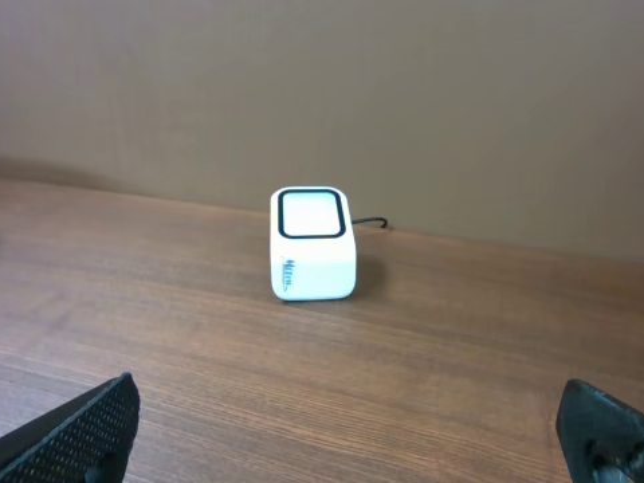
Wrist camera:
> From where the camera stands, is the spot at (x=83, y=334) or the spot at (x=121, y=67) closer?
The spot at (x=83, y=334).
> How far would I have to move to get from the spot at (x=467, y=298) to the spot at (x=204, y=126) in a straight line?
Roughly 17.7 inches.
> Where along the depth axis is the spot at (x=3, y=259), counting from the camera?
Roughly 21.5 inches.
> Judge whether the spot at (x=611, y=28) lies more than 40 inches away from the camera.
No.
